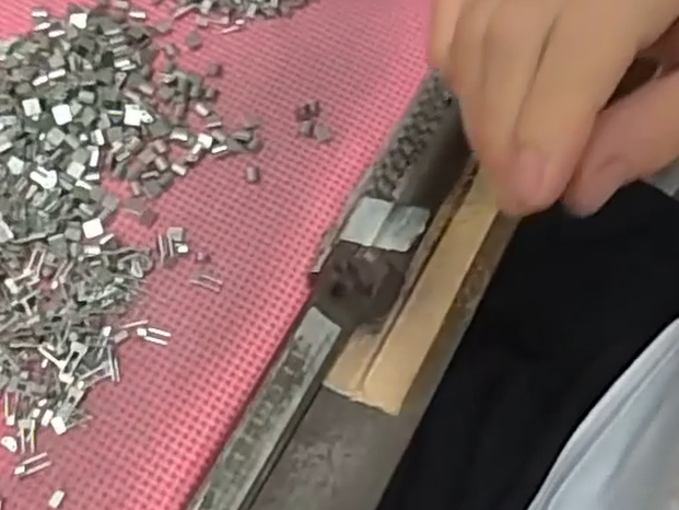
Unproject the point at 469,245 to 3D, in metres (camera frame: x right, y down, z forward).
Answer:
(0.055, -0.003, 0.321)

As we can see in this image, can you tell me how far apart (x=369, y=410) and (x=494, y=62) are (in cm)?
14.3

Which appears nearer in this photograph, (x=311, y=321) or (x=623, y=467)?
(x=311, y=321)

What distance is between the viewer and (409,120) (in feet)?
1.037

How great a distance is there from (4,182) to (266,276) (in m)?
0.110

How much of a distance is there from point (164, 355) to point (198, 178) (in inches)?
3.06

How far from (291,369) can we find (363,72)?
14.6 centimetres

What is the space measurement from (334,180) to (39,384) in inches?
5.71

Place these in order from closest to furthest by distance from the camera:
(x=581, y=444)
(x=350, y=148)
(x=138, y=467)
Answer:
(x=138, y=467) → (x=350, y=148) → (x=581, y=444)

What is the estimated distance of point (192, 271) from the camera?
0.284 m

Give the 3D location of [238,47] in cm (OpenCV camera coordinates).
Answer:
(-4.6, -9.2, 33.3)

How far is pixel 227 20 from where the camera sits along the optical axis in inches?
13.25

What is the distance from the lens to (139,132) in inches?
11.98

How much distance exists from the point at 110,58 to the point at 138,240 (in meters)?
0.086

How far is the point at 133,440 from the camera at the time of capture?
0.828ft

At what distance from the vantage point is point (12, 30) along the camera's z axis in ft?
1.058

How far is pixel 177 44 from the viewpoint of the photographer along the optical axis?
328mm

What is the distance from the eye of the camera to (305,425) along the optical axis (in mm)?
279

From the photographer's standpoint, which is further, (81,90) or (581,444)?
(581,444)

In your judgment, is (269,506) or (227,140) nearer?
(269,506)

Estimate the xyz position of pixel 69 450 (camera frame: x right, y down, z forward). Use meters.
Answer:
(-0.097, 0.070, 0.246)

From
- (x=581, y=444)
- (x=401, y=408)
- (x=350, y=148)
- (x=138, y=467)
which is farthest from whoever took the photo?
(x=581, y=444)

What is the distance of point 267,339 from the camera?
278mm
